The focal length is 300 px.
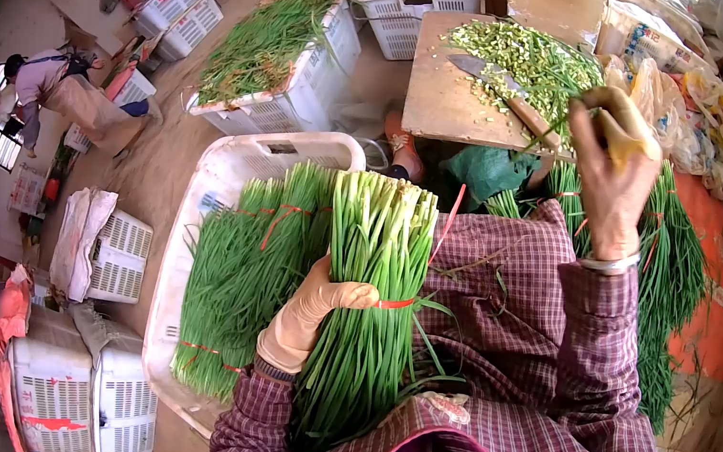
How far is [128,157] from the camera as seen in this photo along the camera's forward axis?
1.642 m

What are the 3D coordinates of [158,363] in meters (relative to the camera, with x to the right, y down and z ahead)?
(-0.508, 0.337, 0.545)

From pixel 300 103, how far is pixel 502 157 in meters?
0.590

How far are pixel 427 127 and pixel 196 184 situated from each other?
584mm

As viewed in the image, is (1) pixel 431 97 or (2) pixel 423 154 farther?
(2) pixel 423 154

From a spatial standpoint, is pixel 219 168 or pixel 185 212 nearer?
pixel 185 212

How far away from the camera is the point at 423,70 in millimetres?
526

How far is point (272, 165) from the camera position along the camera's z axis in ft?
2.430

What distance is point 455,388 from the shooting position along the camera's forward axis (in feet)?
1.159

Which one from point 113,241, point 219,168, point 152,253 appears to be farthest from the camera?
point 152,253

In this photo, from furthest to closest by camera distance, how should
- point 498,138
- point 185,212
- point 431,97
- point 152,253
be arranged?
point 152,253
point 185,212
point 431,97
point 498,138

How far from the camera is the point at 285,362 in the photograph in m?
0.265

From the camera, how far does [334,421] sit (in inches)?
10.02

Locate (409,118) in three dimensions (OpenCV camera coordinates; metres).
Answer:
(0.086, -0.192, 0.498)

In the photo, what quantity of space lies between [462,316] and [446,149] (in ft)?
2.313

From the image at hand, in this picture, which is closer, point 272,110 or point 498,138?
point 498,138

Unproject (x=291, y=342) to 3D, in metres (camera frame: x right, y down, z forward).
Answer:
(-0.069, 0.113, 0.265)

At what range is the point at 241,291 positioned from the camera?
1.854ft

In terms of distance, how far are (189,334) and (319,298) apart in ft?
1.902

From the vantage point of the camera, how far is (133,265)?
1.045m

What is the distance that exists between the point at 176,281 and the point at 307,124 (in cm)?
59.8

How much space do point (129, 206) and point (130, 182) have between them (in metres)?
0.196

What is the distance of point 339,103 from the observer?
3.328 feet
